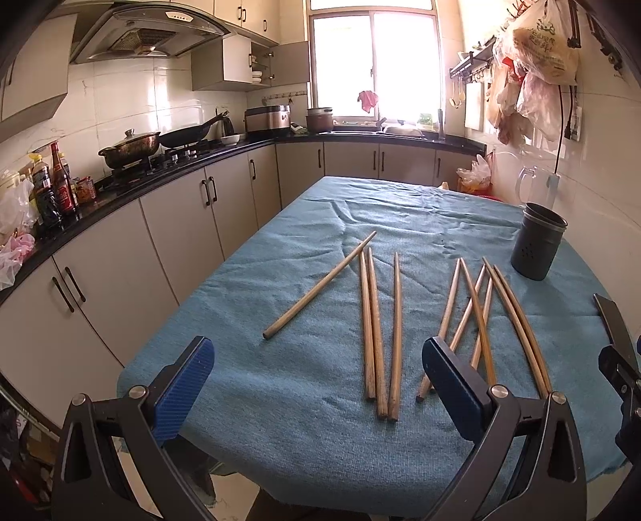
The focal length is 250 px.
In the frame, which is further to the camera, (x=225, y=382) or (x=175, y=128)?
(x=175, y=128)

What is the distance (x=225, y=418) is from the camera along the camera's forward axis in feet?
0.489

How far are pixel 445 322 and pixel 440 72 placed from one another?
2.175 metres

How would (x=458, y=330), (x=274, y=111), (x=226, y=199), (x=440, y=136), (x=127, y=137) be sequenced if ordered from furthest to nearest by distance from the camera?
(x=440, y=136), (x=274, y=111), (x=226, y=199), (x=127, y=137), (x=458, y=330)

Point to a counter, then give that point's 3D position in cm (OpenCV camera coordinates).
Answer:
(120, 184), at (-83.6, -34.7, 74.7)

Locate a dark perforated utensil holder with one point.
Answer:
(539, 247)

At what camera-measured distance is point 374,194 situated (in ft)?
1.853

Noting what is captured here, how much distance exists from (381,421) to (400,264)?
0.708 feet

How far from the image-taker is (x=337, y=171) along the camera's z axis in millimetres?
1577

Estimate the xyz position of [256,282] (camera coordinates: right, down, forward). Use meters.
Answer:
(-0.075, 0.018, 0.290)

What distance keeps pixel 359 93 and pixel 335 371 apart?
1.951m

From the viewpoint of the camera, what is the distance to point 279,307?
25.3 cm

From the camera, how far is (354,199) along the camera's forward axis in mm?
531

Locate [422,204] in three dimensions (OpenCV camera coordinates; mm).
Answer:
(235, -144, 514)

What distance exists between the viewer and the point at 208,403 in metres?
0.158

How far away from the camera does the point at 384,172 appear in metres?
1.487

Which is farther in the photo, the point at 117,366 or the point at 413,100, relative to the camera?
the point at 413,100

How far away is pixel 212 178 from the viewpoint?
3.474ft

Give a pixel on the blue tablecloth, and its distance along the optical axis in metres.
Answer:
(305, 421), 0.150 metres

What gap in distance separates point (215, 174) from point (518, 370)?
1276mm
